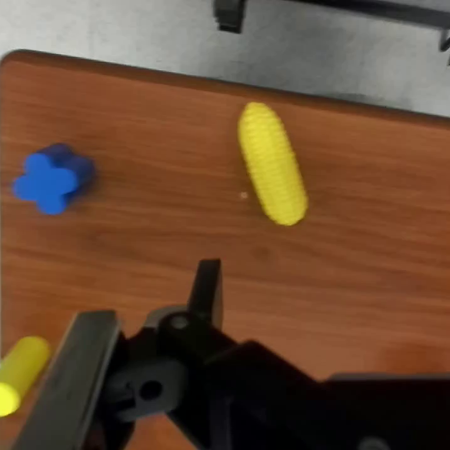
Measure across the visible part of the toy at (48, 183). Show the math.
Actual size ~ 4.7 cm
Edges: (36, 203), (71, 150)
Size in the image = sqrt((71 - 36)**2 + (203 - 150)**2) = 64 px
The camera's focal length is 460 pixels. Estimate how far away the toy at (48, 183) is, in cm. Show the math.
Distance from the camera = focal length * actual size / size in the image = 460 * 4.7 / 64 = 33.8 cm
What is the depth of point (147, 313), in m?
0.395
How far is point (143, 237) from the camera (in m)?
0.373
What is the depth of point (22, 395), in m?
0.366
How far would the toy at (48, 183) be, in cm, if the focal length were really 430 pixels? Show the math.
Distance from the camera = focal length * actual size / size in the image = 430 * 4.7 / 64 = 31.6 cm
